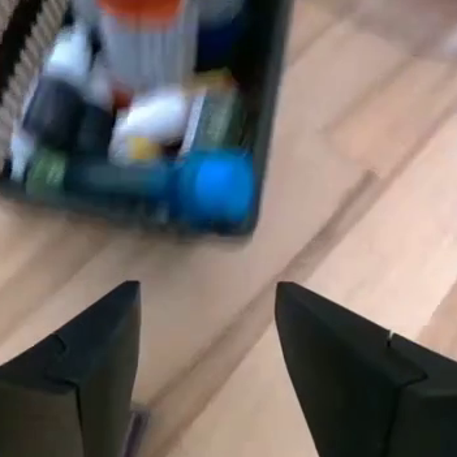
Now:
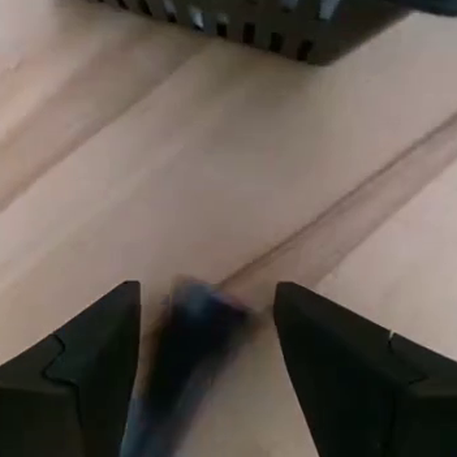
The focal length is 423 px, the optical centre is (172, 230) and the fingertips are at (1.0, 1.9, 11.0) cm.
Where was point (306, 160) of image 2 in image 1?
[194, 307]
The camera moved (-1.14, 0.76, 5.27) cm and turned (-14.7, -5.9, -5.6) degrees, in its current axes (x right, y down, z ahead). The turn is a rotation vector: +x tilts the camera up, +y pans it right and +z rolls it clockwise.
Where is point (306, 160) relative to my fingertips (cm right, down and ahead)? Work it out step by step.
Same point in image 1: (194, 307)
Lens distortion: small
Without the rotation = (194, 307) rotated by (14.7, 5.9, 5.6) degrees = (235, 202)
Shift in x = 235 - 306 = -71 px
Pixels from centre = 235 - 172 = 63 px
Depth = (focal length * move right - pixels from centre * move ahead) / shift = (423 * (-1.14) - 63 * 5.27) / (-71) = (-482.22 - 332.01) / (-71) = -814.23 / (-71) = 11.5 cm
Right of the camera = (x - centre x) * depth / focal length = (306 - 172) * 11.5 / 423 = 3.6 cm
Down from the camera = (y - centre y) * depth / focal length = (160 - 230) * 11.5 / 423 = -1.9 cm
Offset = (right, down, depth) - fingertips = (3.6, -1.9, 11.5) - (1.0, 1.9, 11.0) = (2.6, -3.8, 0.5) cm
Is that point where the fingertips would close? no
